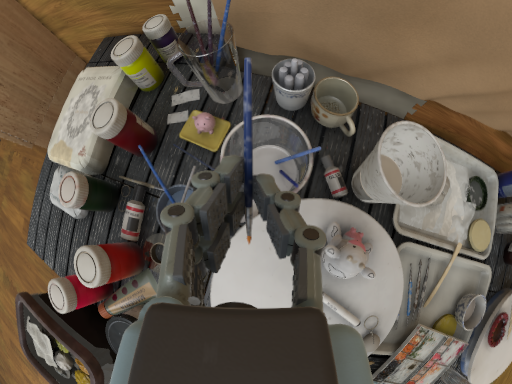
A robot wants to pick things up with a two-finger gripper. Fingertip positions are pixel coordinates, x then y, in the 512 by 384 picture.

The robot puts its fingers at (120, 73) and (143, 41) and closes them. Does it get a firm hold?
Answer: Yes

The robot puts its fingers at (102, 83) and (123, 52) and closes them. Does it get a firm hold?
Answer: No

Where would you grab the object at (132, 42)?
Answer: [[115, 71], [148, 42]]

